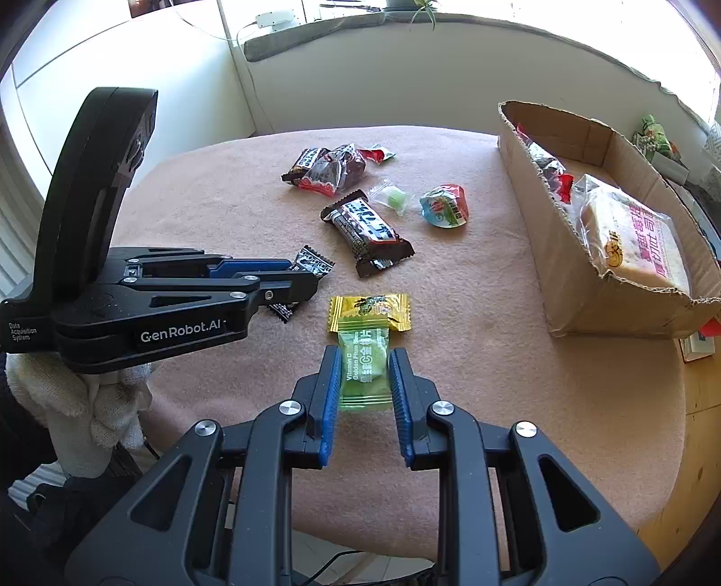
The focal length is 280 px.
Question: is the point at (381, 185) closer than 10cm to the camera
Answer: No

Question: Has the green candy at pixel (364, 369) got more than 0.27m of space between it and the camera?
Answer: No

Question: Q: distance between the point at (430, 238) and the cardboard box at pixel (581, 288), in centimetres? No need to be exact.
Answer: About 12cm

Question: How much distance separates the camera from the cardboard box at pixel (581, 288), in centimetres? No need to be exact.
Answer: About 10cm

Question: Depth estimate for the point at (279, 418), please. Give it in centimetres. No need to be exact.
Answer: About 7cm

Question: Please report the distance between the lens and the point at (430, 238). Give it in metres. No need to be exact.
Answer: About 0.20m

